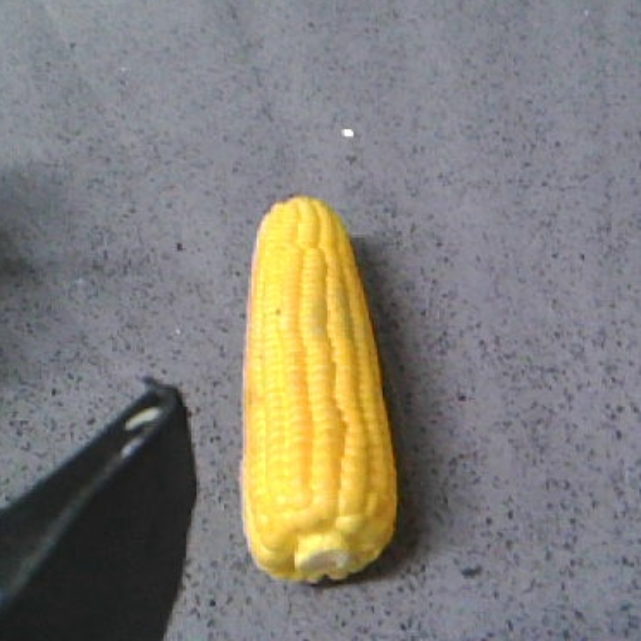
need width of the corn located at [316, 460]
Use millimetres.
To fit around the corn located at [316, 460], the fingers should spread 47 mm.
